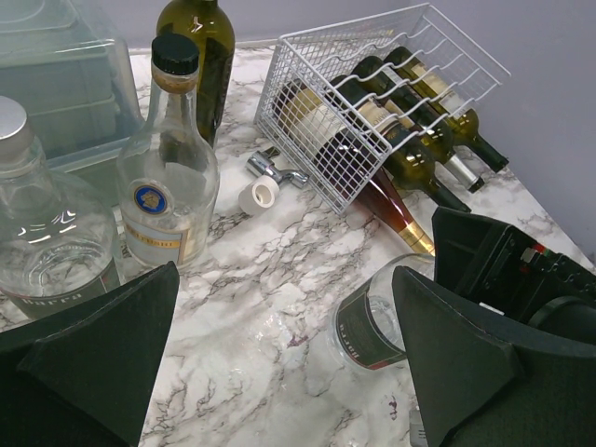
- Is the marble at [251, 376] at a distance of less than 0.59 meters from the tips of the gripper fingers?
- Yep
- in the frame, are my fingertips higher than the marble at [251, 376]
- Yep.
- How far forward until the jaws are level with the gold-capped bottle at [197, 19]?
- 26.9 centimeters or so.
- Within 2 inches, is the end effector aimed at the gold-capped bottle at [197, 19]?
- Nope
